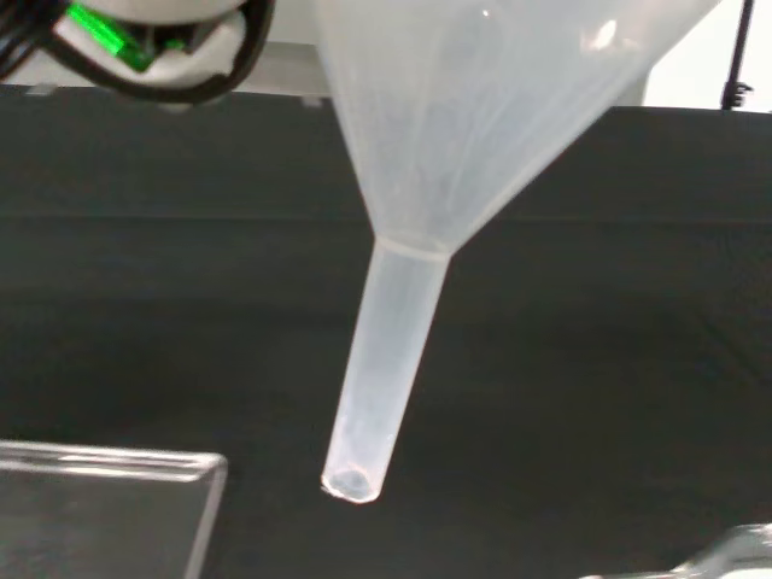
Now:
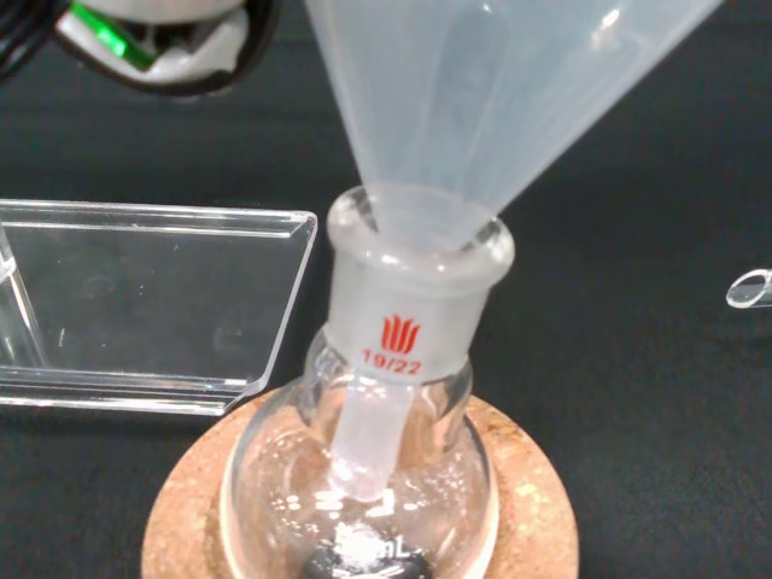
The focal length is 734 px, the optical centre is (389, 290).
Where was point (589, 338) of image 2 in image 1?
out of view
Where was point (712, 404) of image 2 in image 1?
out of view
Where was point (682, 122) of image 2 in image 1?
[558, 344]
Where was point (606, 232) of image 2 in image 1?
[469, 484]
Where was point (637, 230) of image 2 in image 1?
[499, 484]
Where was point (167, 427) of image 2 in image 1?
out of view
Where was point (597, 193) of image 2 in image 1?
[468, 432]
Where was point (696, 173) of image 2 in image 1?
[563, 410]
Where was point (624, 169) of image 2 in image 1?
[497, 402]
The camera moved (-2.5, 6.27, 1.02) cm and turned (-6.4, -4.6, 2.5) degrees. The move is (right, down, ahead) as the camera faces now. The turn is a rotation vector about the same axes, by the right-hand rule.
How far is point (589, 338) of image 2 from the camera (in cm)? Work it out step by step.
In image 1: out of view, so can't triangulate
Estimated depth: about 22.6 cm
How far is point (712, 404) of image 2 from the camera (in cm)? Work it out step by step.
In image 1: out of view, so can't triangulate
Estimated depth: about 20.2 cm
